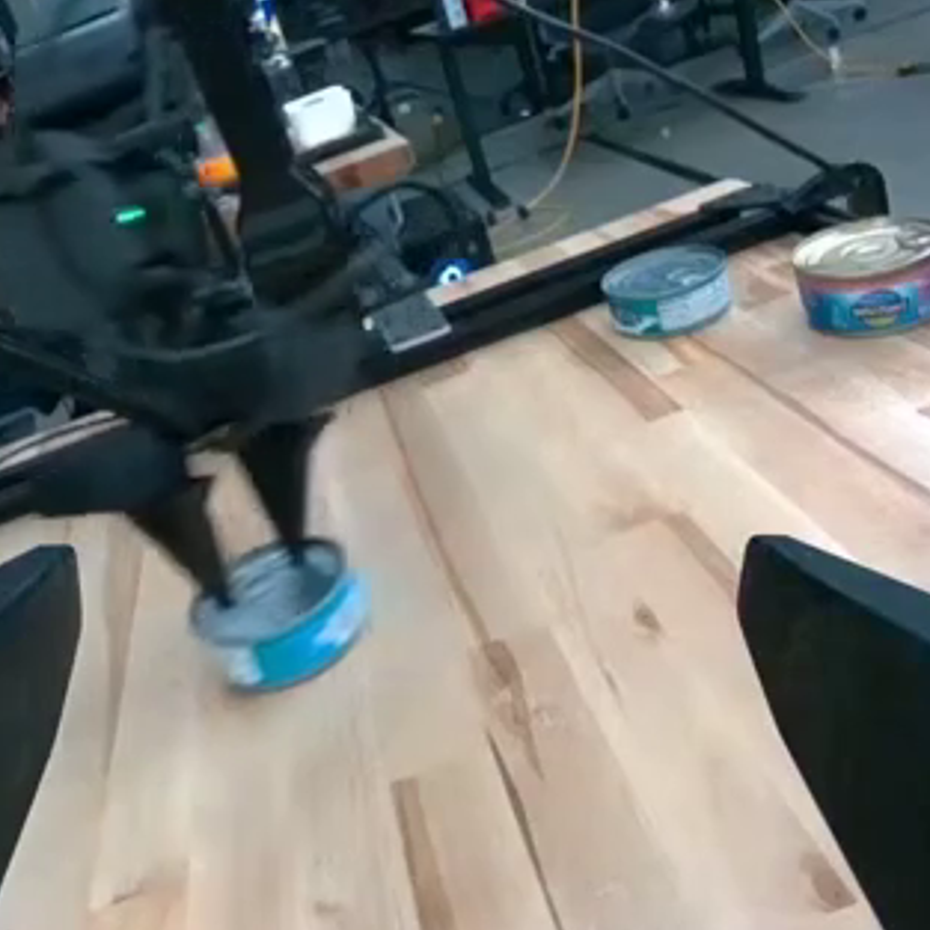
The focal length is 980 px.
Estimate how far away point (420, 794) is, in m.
0.384
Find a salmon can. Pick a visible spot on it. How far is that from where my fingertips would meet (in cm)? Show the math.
Where the fingertips would meet: pixel (438, 598), depth ≈ 10.9 cm
Salmon can: pixel (283, 628), depth ≈ 45.4 cm
Forward = object depth - fingertip depth = 45.4 - 10.9 = 34.5 cm
Right of the fingertips ≈ -3.8 cm
Down from the fingertips ≈ 7.3 cm
Straight-line distance = √(forward² + right² + down²) = √(34.5² + (-3.8)² + 7.3²) = 35.5 cm
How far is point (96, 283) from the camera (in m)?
0.370
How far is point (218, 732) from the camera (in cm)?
46.0
